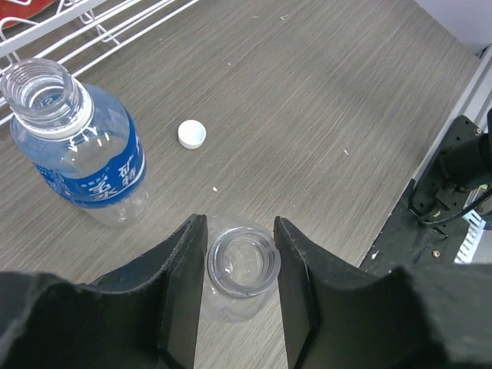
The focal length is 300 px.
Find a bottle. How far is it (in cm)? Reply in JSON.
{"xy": [72, 128], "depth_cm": 13.6}
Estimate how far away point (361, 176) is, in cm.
40.0
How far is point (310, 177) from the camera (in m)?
0.380
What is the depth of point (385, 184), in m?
0.406
